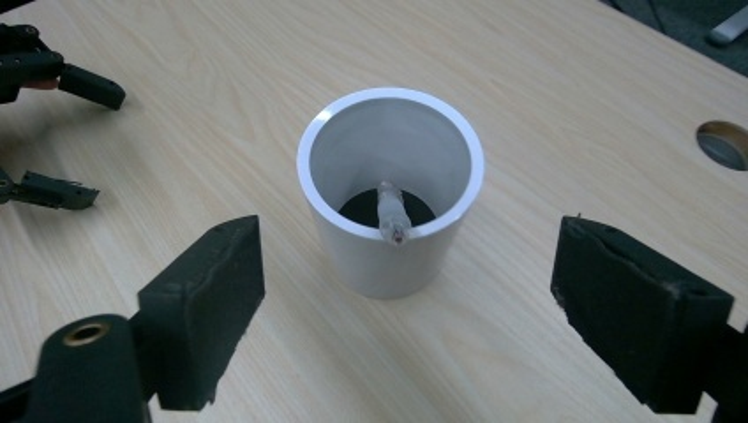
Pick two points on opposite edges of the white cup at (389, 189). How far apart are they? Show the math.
Real size ≈ 8.2 cm
Endpoints: (315, 218), (482, 155)
Apparent size = √((482 − 315)² + (218 − 155)²) = 178 px
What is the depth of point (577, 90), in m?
0.328
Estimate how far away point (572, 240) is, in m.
0.087
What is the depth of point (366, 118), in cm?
20.7
